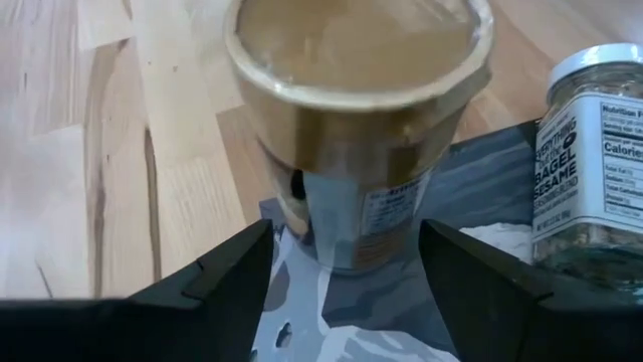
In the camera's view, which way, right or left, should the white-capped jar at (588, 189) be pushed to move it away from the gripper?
Right
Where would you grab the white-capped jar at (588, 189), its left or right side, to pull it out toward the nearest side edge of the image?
Right
